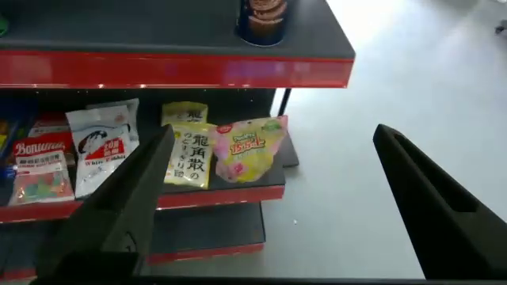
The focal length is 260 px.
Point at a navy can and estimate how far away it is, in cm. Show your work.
Pixel: (263, 19)
Endpoints: (238, 19), (286, 24)
Apparent span = √((286 − 238)² + (24 − 19)²) = 48 px
Actual span ≈ 5.9 cm
Distance = focal length × actual span / apparent span = 260 × 5.9 / 48 = 32.0 cm
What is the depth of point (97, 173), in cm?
62.0
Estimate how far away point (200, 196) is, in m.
0.670
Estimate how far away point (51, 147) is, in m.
0.616
